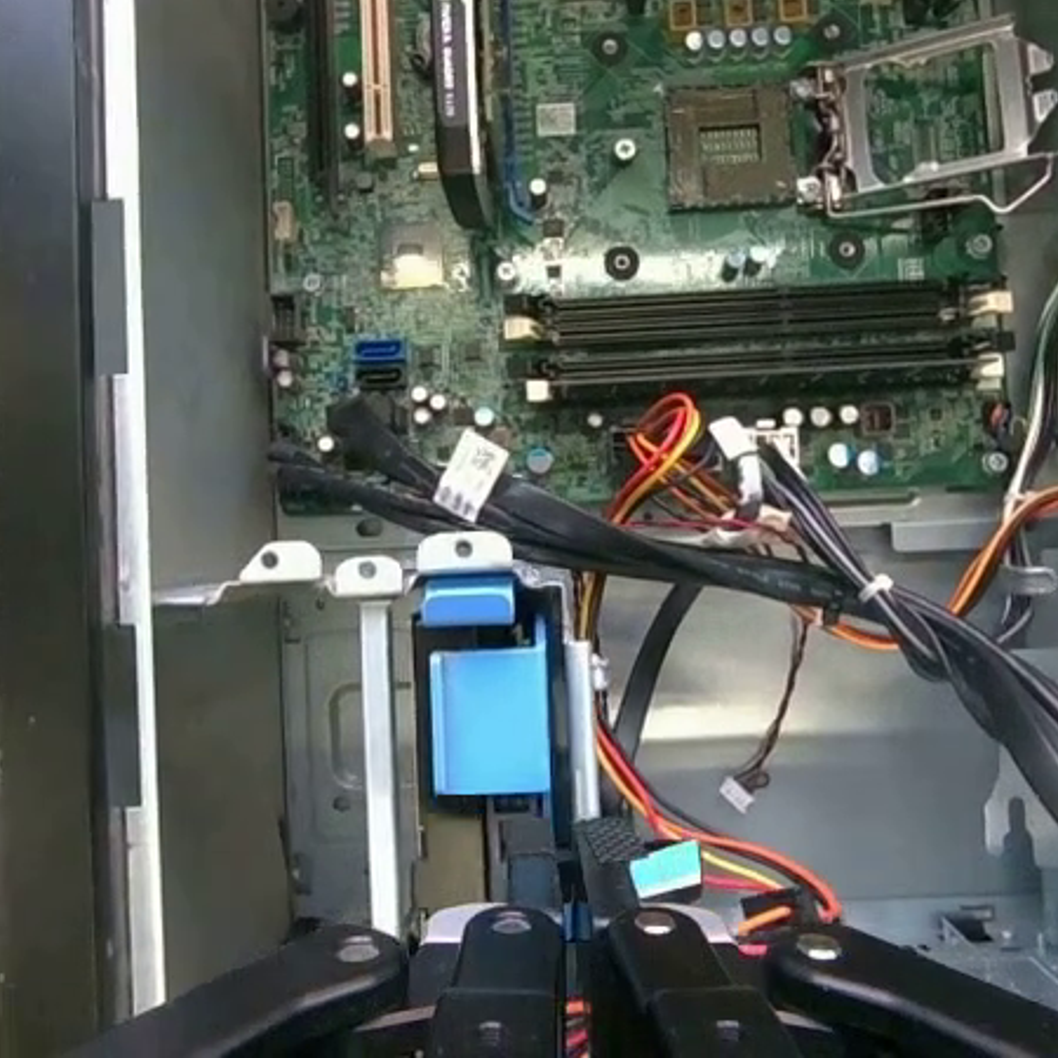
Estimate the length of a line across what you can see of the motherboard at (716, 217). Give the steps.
Real span ≈ 24.3 cm
Edges: (271, 217), (995, 217)
Span in pixels = 995 − 271 = 724 px
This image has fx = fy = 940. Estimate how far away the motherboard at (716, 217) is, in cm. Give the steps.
Depth = focal length × real span / span in pixels = 940 × 24.3 / 724 = 31.5 cm
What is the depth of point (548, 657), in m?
0.177
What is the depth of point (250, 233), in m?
0.305
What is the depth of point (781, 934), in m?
0.113
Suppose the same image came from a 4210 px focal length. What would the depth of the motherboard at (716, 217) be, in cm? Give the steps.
Depth = focal length × real span / span in pixels = 4210 × 24.3 / 724 = 141.3 cm
